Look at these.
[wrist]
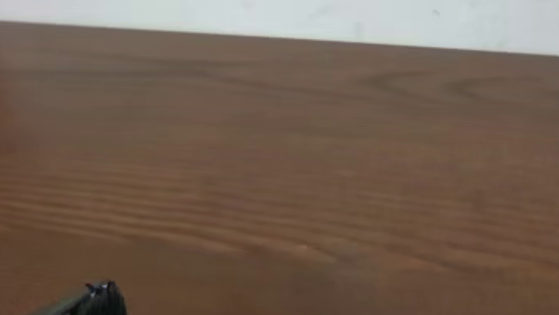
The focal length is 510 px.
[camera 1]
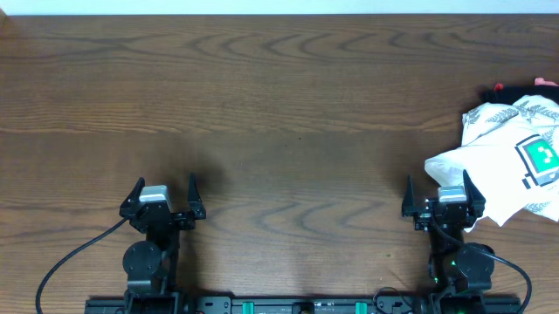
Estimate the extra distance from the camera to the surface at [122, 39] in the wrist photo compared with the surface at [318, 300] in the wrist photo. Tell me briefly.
by 341 millimeters
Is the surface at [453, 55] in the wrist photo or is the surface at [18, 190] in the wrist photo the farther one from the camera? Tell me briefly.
It would be the surface at [453, 55] in the wrist photo.
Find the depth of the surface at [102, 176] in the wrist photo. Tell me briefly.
415 millimeters.
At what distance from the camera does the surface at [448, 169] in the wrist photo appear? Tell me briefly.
Maybe 391 millimeters.
